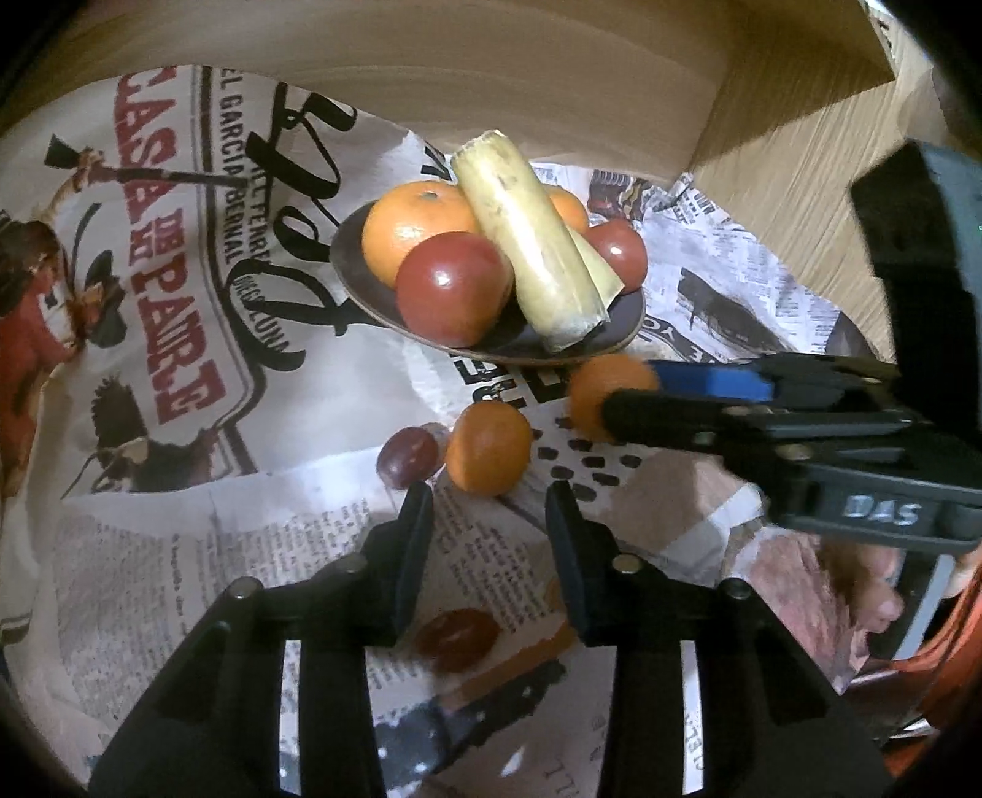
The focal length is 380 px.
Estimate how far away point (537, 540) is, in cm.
12.9
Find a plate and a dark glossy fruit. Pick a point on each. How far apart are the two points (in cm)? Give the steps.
Plate: at (513, 342), depth ≈ 16.4 cm
Dark glossy fruit: at (410, 455), depth ≈ 12.9 cm
Gap in the image plane ≈ 5.8 cm
Depth gap = 16.4 − 12.9 = 3.5 cm
Distance = √(gap in the image plane² + depth gap²) = √(5.8² + 3.5²) = 6.8 cm
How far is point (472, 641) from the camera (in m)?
0.094
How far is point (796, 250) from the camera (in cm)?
28.7
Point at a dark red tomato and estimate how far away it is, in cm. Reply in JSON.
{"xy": [615, 239], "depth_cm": 20.0}
